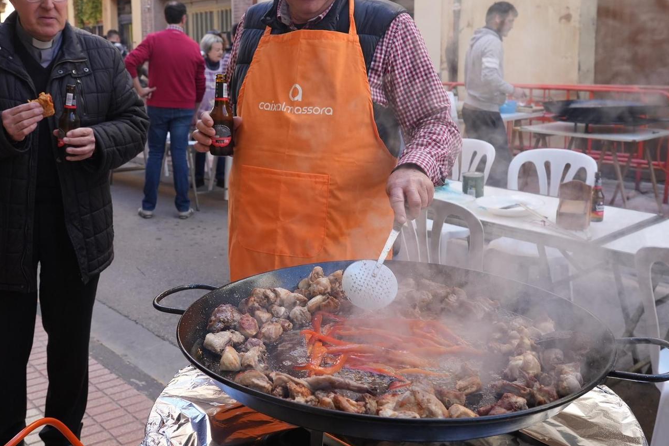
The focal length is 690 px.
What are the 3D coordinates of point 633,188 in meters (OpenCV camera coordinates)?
(3.79, -0.44, 8.83)

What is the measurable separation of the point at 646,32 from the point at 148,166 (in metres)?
6.96

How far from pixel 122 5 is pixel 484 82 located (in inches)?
612

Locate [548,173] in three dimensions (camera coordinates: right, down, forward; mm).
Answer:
(1905, -441, 6170)

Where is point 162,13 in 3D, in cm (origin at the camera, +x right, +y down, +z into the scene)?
(-470, -572, 1831)

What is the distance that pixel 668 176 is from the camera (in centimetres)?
808

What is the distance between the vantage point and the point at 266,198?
2.49m

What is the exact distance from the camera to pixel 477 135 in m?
7.59

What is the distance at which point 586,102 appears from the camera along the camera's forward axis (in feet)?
23.0

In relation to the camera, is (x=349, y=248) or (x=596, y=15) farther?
(x=596, y=15)

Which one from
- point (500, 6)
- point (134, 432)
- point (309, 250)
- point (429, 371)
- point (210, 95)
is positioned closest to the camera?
point (429, 371)

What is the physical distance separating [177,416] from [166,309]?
0.30 metres

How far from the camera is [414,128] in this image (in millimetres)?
2473

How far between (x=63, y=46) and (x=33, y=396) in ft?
6.53

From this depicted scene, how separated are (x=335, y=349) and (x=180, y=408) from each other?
0.48m

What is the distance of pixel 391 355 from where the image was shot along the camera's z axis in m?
1.82

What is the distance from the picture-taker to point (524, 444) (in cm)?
180

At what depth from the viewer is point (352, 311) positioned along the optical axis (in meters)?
2.07

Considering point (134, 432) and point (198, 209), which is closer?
point (134, 432)

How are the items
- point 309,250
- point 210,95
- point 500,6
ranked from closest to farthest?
point 309,250, point 500,6, point 210,95

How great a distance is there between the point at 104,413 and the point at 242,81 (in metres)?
2.02

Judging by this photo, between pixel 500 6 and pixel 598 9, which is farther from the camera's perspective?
pixel 598 9

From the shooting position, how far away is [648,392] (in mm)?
3972
